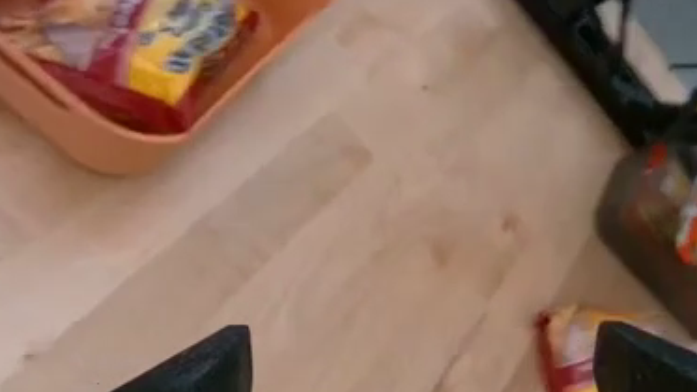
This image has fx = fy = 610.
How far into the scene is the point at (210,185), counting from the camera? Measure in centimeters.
37.9 cm

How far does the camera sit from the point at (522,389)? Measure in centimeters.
44.1 cm

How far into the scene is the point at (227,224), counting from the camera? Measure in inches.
14.7 in

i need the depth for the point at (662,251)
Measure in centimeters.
53.1 cm

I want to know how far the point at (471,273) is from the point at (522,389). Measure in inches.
3.7 in

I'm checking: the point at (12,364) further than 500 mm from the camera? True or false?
false

